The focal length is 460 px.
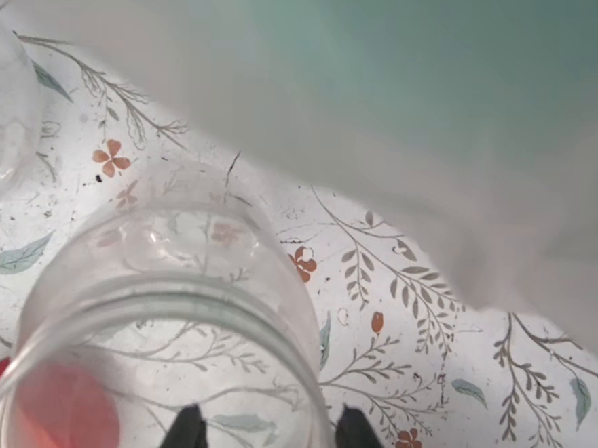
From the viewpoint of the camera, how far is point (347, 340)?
227 mm

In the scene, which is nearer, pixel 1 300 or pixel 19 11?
pixel 19 11

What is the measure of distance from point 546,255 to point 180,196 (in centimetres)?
18.3

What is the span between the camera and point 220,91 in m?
0.191

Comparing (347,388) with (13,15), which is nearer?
(13,15)

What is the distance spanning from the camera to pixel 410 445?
0.246m

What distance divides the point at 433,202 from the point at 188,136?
118 mm

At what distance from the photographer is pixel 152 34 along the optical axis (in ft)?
0.592

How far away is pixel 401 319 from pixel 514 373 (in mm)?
70

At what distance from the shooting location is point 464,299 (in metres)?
0.236

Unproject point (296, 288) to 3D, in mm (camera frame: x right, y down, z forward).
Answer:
(-2, 27, 214)

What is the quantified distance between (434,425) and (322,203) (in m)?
0.124

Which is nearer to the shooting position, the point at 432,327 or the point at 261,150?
the point at 261,150

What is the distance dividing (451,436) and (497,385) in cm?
3.4

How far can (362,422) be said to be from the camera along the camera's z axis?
3.67 inches

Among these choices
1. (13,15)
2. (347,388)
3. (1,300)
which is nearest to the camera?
(13,15)

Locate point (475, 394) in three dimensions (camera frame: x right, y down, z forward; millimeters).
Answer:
(89, 80, 248)

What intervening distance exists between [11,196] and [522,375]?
0.259m

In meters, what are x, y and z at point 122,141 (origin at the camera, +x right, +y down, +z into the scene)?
(-0.075, -0.033, 0.187)

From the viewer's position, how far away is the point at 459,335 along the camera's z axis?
0.239m

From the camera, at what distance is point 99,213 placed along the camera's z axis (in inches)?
7.52

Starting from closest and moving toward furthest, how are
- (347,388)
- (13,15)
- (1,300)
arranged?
(13,15)
(1,300)
(347,388)

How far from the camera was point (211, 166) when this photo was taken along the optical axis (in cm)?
19.7
